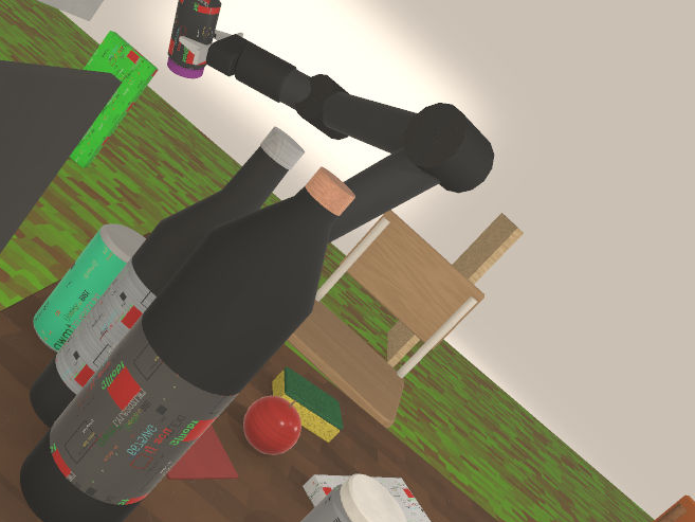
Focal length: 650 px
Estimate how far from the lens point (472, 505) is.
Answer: 40.0 inches
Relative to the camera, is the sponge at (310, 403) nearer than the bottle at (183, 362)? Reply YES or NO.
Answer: NO
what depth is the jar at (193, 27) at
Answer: 37.2 inches
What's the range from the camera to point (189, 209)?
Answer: 19.7 inches
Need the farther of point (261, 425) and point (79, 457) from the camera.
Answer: point (261, 425)
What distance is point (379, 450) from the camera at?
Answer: 36.7 inches
